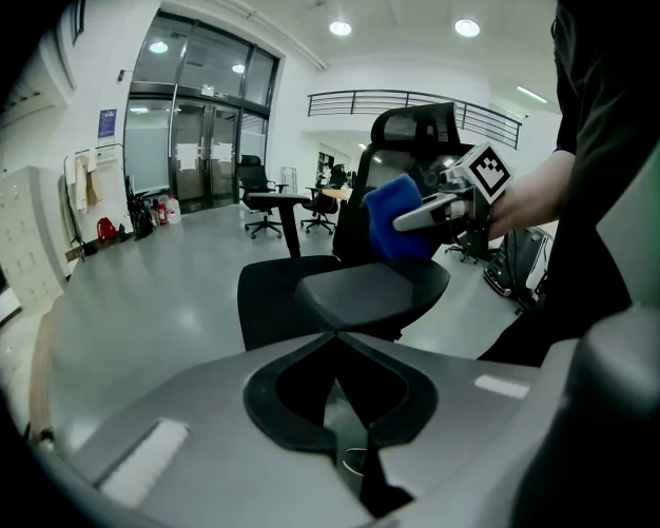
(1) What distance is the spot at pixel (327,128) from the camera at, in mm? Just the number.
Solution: 3862
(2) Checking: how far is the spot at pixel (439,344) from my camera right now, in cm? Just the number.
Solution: 110.2
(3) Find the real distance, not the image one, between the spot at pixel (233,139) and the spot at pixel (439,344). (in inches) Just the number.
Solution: 205.3
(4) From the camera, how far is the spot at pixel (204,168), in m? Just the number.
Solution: 2.641
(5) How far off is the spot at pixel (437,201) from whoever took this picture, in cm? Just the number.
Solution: 18.3
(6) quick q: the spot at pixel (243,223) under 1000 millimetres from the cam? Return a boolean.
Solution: false
